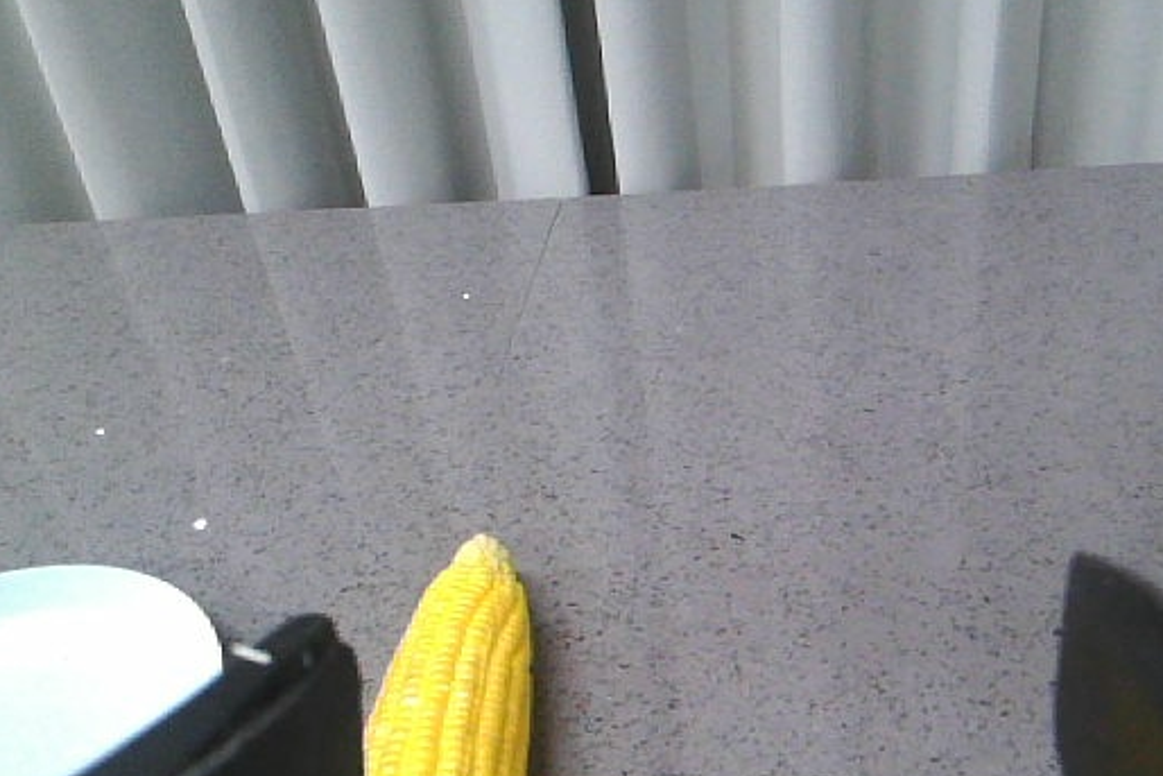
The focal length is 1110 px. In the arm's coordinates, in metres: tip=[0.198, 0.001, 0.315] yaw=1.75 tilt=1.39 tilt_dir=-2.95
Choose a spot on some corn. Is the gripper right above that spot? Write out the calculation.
Corn: at (451, 747)
Going straight down, the gripper lands: below the image
Offset right in the image ≈ -0.090 m
Offset up in the image ≈ 0.133 m
Image right, in the arm's axes = (cos(yaw), sin(yaw)) = (cos(1.75), sin(1.75)) = (-0.178, 0.984)
Image up, in the arm's axes = (-sin(yaw), cos(yaw)) = (-0.984, -0.178)
Move = offset right × image right + offset up × image up = -0.090 × (-0.178, 0.984) + 0.133 × (-0.984, -0.178) = (-0.115, -0.112) m
Target = tip + move = (0.198, 0.001) + (-0.115, -0.112) = (0.083, -0.111) m
Length of the move = √((-0.115)² + (-0.112)²) = 0.161 m
Lined up (within 0.02 m)? 0.161 ≥ 0.02, so no
